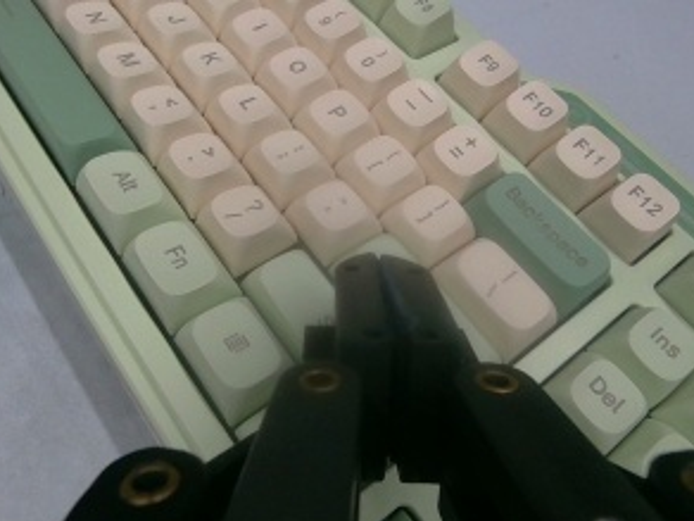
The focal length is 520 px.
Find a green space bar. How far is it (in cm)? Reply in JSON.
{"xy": [72, 122], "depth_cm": 12.3}
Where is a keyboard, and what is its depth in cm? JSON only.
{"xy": [238, 141], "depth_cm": 12.9}
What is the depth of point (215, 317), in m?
0.10
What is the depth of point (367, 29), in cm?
15.4
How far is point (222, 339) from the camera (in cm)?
10.2
